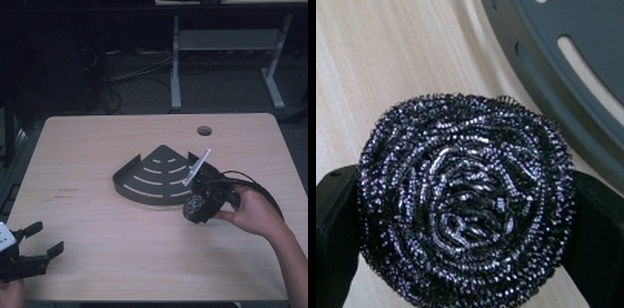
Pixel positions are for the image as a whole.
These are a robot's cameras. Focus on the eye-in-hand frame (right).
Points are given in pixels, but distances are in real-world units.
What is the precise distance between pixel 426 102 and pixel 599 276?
0.057 metres

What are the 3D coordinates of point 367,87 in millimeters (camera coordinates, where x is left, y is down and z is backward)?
(56, -36, -176)

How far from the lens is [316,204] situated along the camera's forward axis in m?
0.072

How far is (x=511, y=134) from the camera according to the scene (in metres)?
0.081

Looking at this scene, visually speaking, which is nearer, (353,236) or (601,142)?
(353,236)

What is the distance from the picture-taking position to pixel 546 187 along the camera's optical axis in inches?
3.26

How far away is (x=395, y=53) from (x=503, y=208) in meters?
0.129

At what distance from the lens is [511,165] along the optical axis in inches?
3.18

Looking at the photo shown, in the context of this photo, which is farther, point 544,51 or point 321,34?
point 321,34

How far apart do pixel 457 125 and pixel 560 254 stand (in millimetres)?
41

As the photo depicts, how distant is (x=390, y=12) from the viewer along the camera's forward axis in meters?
0.180

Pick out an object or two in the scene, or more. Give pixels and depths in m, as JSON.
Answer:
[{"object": "scourer", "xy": [464, 202], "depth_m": 0.079}]

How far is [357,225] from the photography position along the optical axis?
3.24 inches

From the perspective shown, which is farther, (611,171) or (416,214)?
(611,171)

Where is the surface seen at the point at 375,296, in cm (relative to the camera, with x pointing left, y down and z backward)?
(5.0, 7.5, -16.9)

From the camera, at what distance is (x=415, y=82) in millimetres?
179

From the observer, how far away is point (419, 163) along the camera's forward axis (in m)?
0.079
